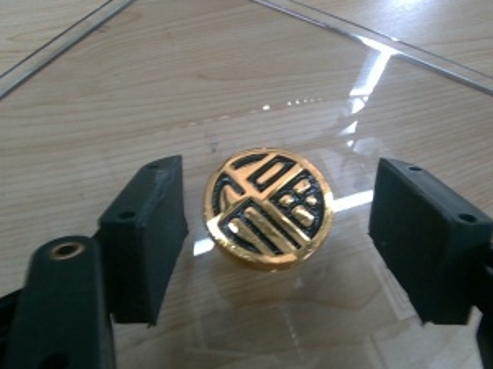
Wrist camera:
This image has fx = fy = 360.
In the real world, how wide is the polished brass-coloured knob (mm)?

roughly 32 millimeters

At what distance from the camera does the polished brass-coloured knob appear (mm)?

roughly 90 millimeters

